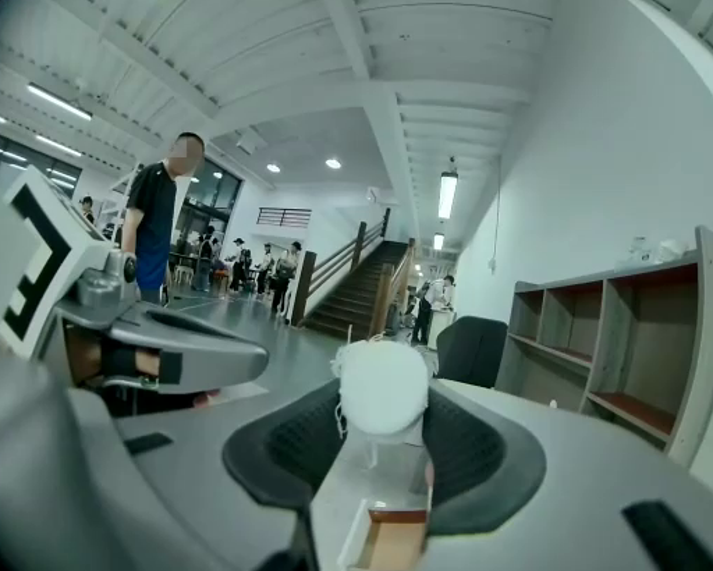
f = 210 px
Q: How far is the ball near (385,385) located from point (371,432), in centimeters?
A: about 2.0 cm
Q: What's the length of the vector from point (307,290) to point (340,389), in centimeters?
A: about 359.5 cm
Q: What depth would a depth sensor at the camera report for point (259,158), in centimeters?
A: about 567.2 cm
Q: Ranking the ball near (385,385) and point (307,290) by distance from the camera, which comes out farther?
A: point (307,290)
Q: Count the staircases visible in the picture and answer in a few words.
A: one staircase
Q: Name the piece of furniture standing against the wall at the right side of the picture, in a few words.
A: a shelf unit with open compartments
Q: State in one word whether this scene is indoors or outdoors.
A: indoors
